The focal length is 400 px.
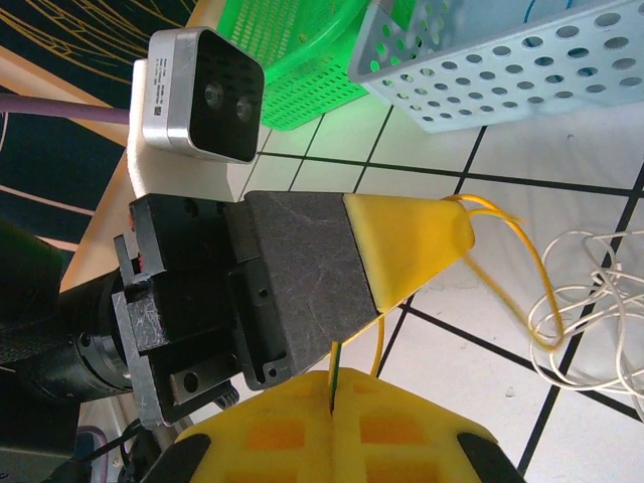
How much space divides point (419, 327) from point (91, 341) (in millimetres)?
186

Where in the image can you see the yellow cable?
(544, 276)

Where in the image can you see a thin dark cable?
(332, 363)

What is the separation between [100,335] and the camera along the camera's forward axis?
153 millimetres

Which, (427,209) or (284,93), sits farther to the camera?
(284,93)

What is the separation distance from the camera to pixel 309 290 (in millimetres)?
116

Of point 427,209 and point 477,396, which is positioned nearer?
point 427,209

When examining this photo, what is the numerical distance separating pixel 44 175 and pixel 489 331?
0.579 meters

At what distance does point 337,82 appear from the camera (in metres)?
0.354

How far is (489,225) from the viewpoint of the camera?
24.8 centimetres

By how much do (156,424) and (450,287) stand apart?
0.192 m

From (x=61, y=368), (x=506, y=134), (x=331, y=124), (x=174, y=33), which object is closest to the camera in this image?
(x=174, y=33)

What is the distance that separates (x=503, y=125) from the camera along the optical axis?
0.265 meters

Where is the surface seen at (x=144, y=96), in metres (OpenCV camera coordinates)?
(-0.062, -0.053, 0.139)

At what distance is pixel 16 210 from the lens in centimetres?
52.2

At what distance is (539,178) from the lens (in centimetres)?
23.5

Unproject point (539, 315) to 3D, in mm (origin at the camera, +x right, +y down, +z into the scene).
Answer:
(115, 37, 209)

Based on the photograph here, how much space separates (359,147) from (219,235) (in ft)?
0.844

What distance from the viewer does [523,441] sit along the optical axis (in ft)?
0.637
